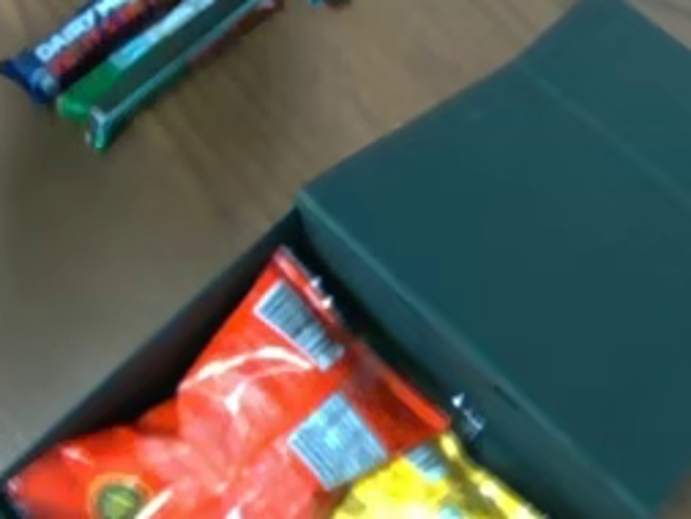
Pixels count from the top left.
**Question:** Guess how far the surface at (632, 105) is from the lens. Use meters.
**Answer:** 0.491 meters

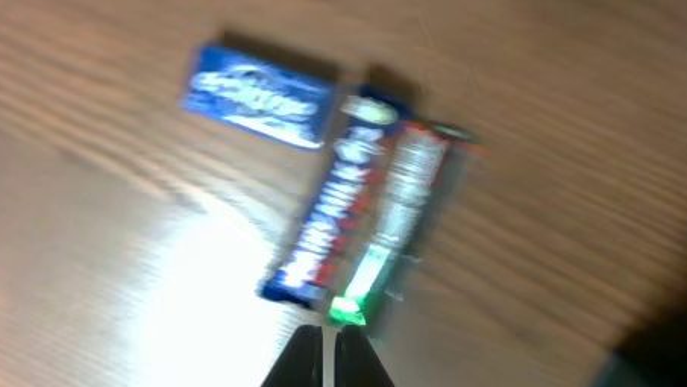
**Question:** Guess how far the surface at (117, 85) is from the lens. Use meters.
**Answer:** 0.291 meters

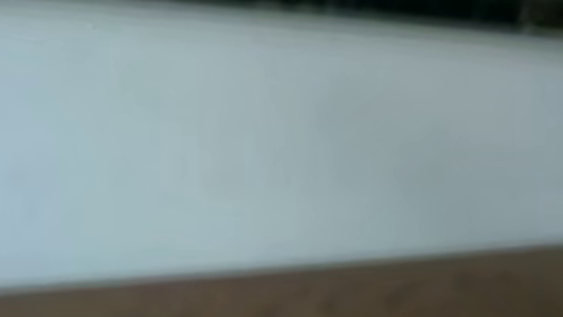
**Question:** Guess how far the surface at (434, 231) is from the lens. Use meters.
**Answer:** 0.871 meters

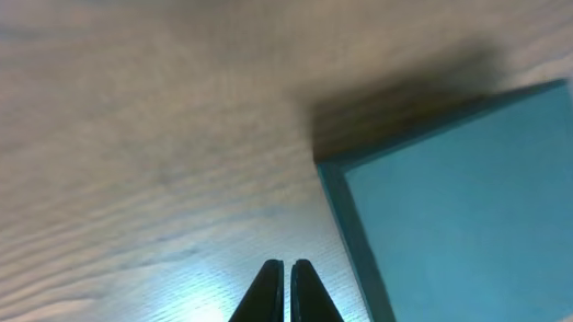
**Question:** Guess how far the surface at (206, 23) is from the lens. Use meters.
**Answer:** 0.311 meters

